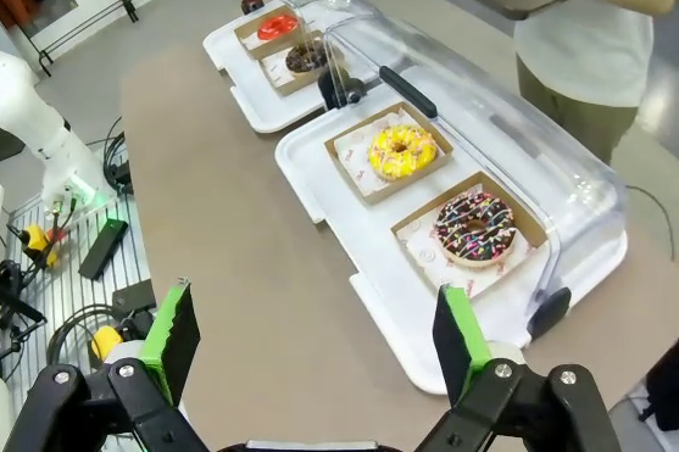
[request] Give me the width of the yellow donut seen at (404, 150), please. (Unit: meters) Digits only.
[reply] 0.092
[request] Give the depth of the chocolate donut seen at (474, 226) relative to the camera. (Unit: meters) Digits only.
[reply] 0.479
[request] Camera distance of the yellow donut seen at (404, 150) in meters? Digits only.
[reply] 0.609
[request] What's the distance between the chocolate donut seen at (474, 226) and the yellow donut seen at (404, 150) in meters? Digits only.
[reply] 0.168
